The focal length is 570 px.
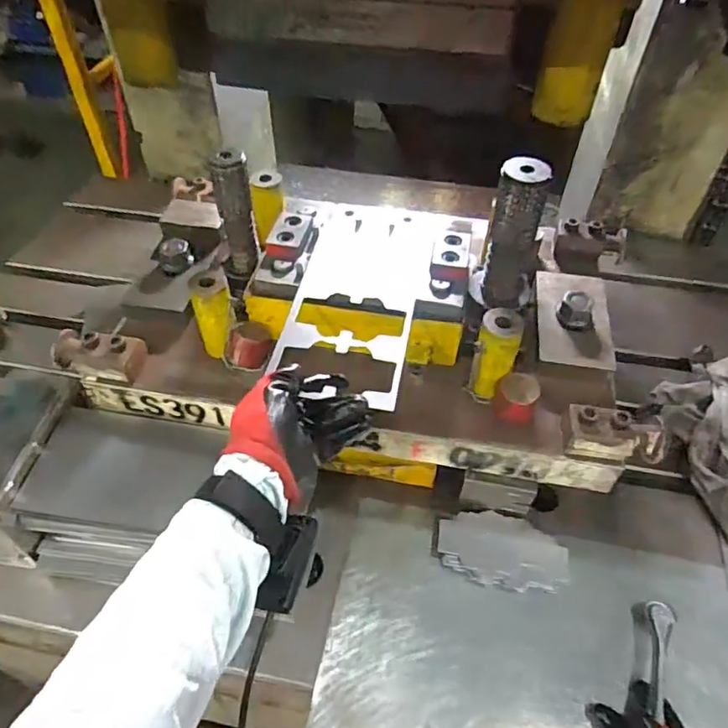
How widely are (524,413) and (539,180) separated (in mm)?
223

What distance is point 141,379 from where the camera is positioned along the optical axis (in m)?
0.629

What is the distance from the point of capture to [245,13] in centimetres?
39.9

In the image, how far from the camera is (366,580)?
0.606m

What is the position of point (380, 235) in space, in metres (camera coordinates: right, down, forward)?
(0.019, -0.148, 0.654)

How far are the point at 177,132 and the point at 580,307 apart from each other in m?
0.786

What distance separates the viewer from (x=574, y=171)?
47.62 inches

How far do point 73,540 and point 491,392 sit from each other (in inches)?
18.54

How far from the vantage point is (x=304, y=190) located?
1.497 meters

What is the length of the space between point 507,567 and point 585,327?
0.918 feet

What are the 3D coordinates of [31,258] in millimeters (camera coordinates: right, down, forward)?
(-577, -183, 986)

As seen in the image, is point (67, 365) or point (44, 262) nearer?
point (67, 365)

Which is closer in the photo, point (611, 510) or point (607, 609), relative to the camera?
point (607, 609)

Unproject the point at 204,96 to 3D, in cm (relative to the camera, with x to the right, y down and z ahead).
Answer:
(-27.7, -46.4, 98.7)

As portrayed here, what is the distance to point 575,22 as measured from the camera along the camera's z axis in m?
0.338

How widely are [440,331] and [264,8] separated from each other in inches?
13.38

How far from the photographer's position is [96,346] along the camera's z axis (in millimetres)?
605

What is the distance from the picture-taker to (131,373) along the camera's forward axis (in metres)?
0.624

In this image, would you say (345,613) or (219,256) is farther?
(219,256)

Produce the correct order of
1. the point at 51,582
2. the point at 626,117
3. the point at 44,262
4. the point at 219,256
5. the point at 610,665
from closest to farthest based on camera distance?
1. the point at 610,665
2. the point at 51,582
3. the point at 219,256
4. the point at 626,117
5. the point at 44,262

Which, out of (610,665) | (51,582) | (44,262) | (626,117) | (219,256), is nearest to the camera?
(610,665)

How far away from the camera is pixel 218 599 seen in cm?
34.2

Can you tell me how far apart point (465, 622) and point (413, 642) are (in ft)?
0.206
